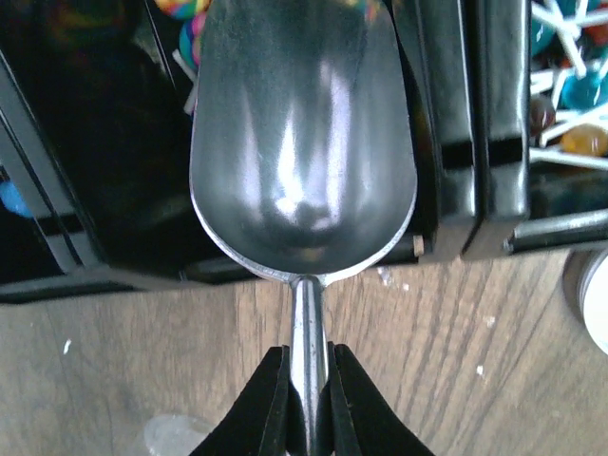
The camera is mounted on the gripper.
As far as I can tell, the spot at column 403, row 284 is 19.2 cm from the camera.
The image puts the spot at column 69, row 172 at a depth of 10.9 cm.
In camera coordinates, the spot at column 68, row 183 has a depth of 11.0 cm.
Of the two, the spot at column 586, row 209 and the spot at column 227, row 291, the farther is the spot at column 227, row 291.
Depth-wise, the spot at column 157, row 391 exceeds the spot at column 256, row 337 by 4.1 cm.
